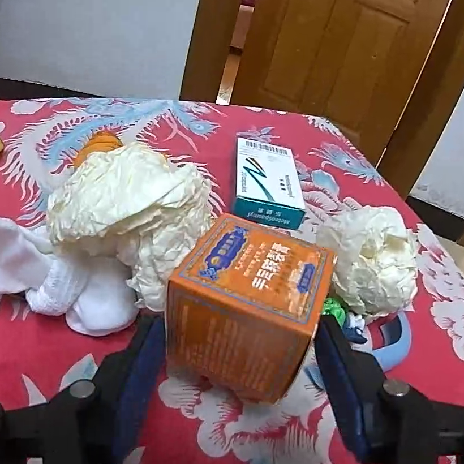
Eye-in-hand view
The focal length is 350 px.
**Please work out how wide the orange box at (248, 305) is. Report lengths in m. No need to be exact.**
Approximately 0.05 metres.

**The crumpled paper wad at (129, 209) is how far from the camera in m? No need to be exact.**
Approximately 0.11 metres.

